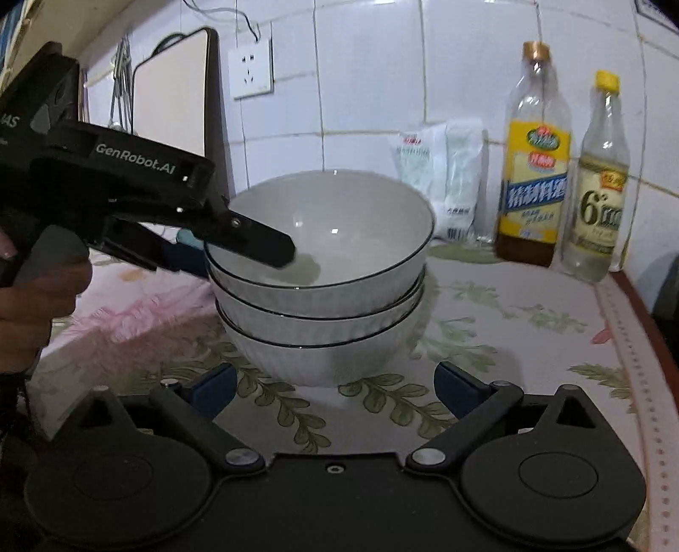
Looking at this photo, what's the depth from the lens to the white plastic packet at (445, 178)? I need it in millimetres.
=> Approx. 340 millimetres.
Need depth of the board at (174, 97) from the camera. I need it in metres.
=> Approx. 0.456 metres.
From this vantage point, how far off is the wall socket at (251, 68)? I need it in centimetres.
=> Approx. 39.8 centimetres.
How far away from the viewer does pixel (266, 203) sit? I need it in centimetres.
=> Approx. 18.3 centimetres.
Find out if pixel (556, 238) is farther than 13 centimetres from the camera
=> Yes.
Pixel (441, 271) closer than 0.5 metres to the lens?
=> Yes.
